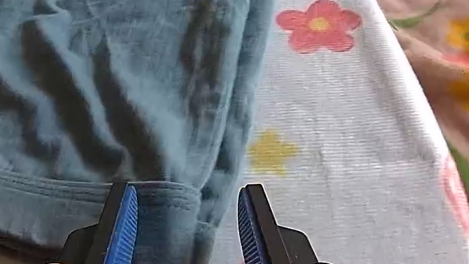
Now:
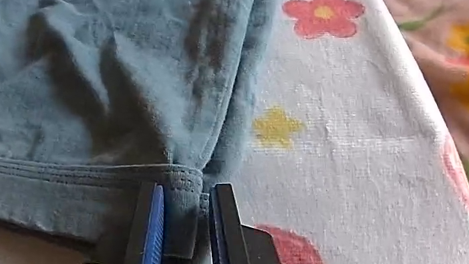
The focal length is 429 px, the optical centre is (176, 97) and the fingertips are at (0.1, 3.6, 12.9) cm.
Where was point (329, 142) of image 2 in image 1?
[325, 168]
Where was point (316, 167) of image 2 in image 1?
[311, 195]
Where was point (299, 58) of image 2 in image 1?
[293, 75]
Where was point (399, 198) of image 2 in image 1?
[397, 226]
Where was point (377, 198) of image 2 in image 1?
[374, 227]
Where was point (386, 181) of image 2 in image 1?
[383, 208]
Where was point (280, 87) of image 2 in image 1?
[274, 107]
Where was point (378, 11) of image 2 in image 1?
[375, 22]
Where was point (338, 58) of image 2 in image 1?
[334, 74]
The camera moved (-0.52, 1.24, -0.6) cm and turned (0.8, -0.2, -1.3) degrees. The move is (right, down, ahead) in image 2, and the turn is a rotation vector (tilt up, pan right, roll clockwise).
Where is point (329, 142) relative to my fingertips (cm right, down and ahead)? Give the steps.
Match in image 1: (325, 168)
Lens distortion: small
Without the rotation = (325, 168) rotated by (-0.8, 0.2, 1.3) degrees = (325, 178)
Shift in y = 178 - 142 = 36 px
Pixels from centre = 178 - 97 = 81 px
Depth = (focal length · move down - pixels from centre · move ahead) / shift = (429 · 1.24 - 81 · (-0.6)) / 36 = (531.96 - (-48.6)) / 36 = 580.56 / 36 = 16.1 cm
Right of the camera ≈ 6.1 cm
Down from the camera ≈ 1.8 cm
From the fingertips = (right, down, depth) - fingertips = (6.1, 1.8, 16.1) - (0.1, 3.6, 12.9) = (6.0, -1.8, 3.2) cm
Would closing now pinch that exact spot? no
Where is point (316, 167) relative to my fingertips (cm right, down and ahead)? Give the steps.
Match in image 1: (311, 195)
Lens distortion: too large to triangulate
Depth ≈ 14.9 cm
Right of the camera ≈ 5.1 cm
Down from the camera ≈ 2.5 cm
From the fingertips = (right, down, depth) - fingertips = (5.1, 2.5, 14.9) - (0.1, 3.6, 12.9) = (5.0, -1.1, 2.0) cm
Would closing now pinch that exact spot? no
